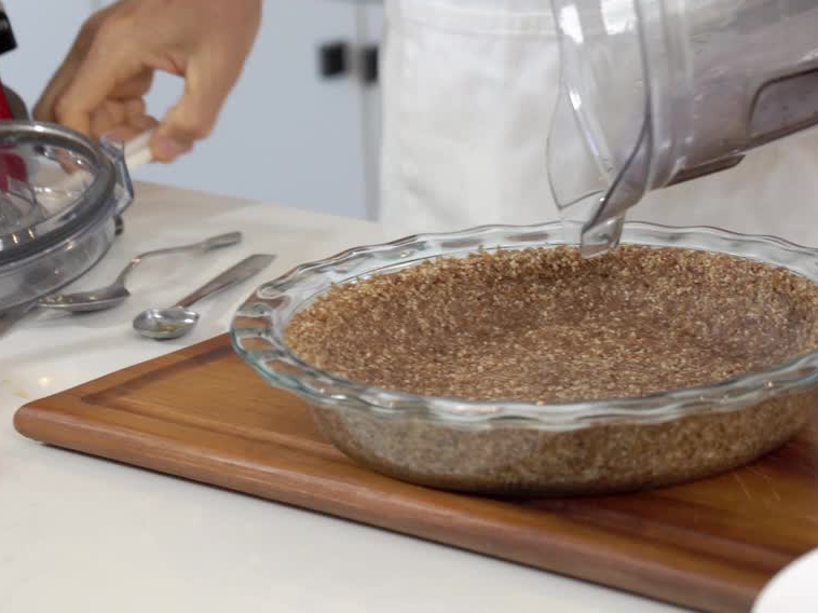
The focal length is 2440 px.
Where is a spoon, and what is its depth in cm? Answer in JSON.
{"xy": [118, 286], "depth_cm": 118.1}
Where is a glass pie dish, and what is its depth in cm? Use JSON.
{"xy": [563, 427], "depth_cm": 90.8}
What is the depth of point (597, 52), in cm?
106.9
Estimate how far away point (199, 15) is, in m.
1.39
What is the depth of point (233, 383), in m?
1.05
